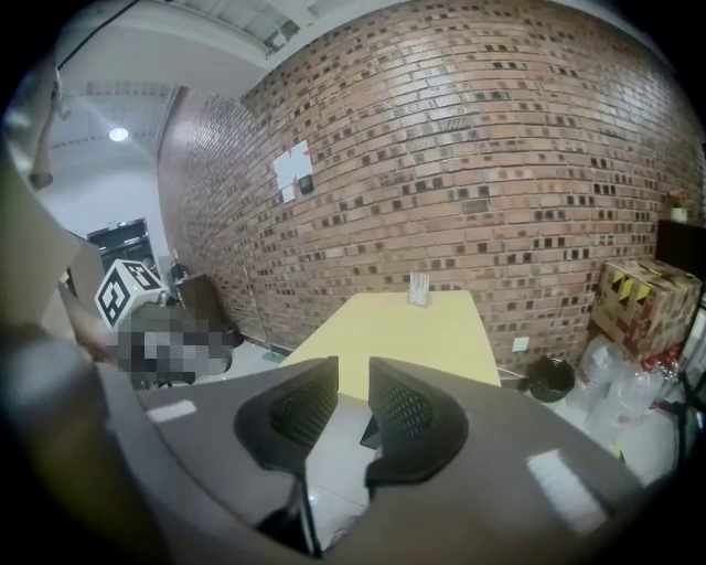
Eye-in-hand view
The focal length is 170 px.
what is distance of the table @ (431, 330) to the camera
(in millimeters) roughly 508 mm
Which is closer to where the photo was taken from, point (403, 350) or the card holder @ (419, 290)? point (403, 350)
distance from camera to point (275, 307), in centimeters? roughly 142.9 cm
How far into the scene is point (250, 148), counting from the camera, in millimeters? roughly 968 mm
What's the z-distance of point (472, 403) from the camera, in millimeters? roughly 43 mm
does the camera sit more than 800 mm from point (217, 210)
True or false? true
